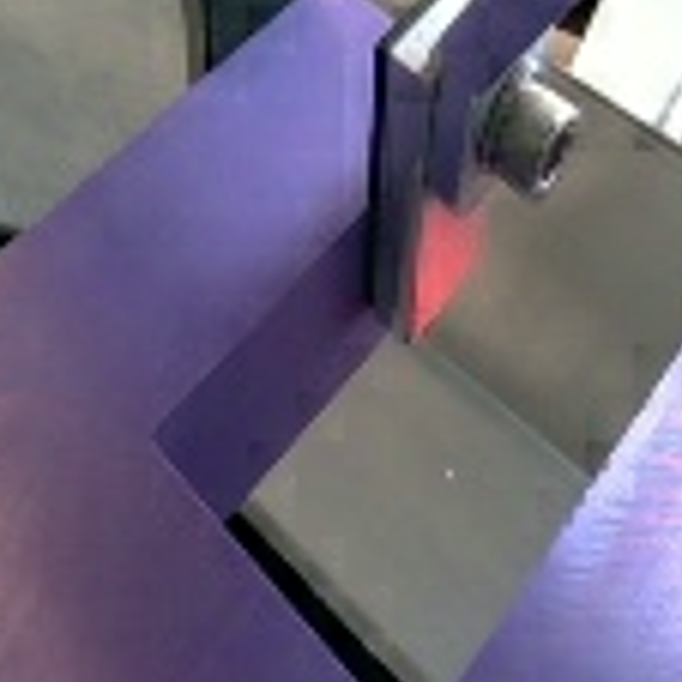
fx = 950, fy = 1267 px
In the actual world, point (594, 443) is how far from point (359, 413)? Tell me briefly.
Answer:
roughly 7.3in
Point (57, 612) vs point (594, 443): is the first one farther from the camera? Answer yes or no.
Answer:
no
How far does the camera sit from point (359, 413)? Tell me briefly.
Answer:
16.0in from the camera.
